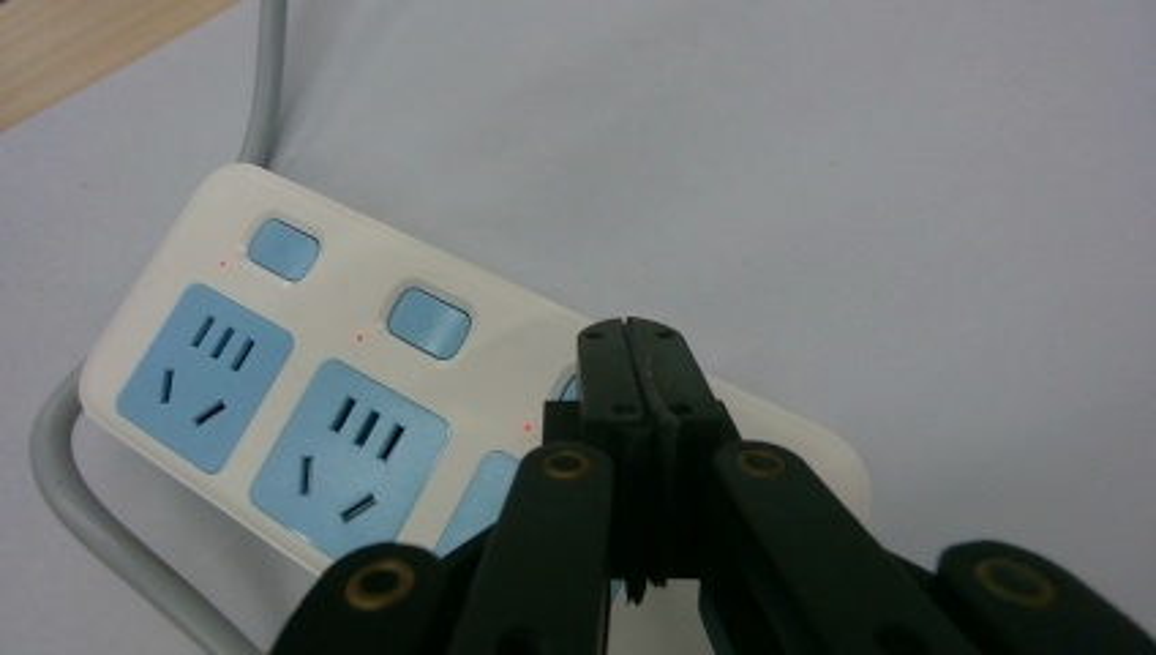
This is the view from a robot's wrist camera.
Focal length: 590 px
Is the right half of the image free of the white power strip? Answer in JSON.
=> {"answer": "yes"}
If the image is covered over from the top downward, is the white power strip hidden before the blue button near (282, 249)? Answer in JSON.
=> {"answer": "no"}
